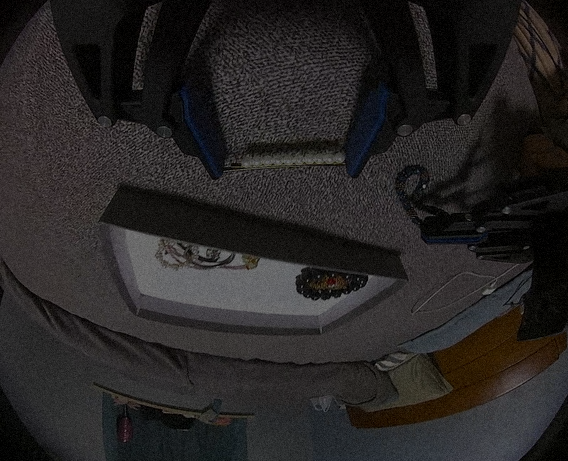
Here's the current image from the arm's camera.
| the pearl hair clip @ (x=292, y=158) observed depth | 11 cm |
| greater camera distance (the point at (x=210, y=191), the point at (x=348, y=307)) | The point at (x=348, y=307) |
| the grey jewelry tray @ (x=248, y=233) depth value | 16 cm |
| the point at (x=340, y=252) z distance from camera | 19 cm |
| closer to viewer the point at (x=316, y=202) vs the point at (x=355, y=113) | The point at (x=355, y=113) |
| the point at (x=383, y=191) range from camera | 16 cm |
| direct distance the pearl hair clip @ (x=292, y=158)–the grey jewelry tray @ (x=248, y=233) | 7 cm |
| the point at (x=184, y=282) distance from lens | 24 cm |
